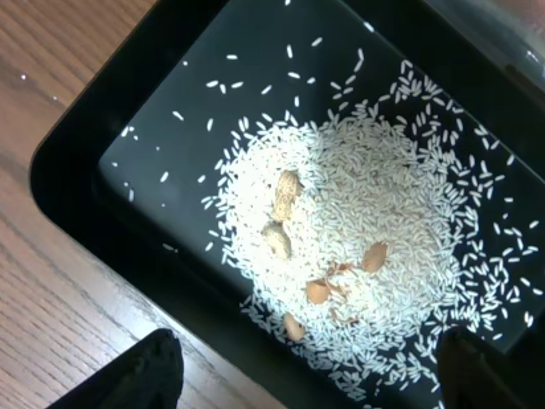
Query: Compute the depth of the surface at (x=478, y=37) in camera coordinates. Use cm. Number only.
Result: 22.1
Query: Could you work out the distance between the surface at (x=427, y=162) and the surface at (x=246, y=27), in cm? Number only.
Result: 12.4
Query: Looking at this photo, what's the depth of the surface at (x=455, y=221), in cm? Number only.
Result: 23.5
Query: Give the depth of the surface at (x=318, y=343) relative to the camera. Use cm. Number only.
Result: 24.4
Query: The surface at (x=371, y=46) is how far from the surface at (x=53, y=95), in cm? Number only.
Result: 17.6
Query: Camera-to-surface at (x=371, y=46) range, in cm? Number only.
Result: 23.1
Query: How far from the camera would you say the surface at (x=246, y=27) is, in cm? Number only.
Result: 23.3
